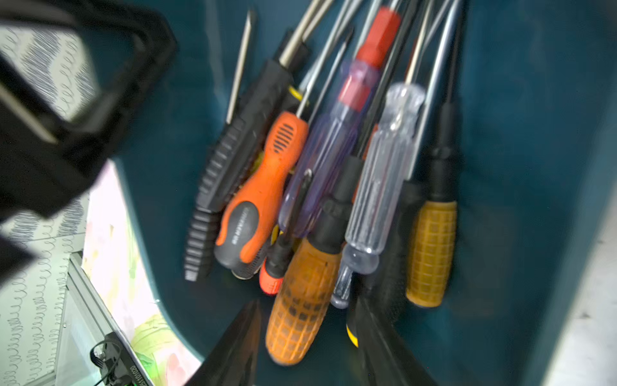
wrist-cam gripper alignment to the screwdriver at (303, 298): Left 0.2 centimeters; up 0.3 centimeters.
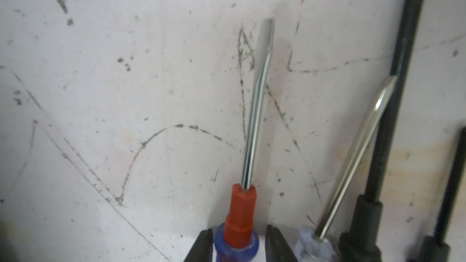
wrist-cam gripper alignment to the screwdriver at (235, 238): Left 0.1 centimeters; up 1.4 centimeters.
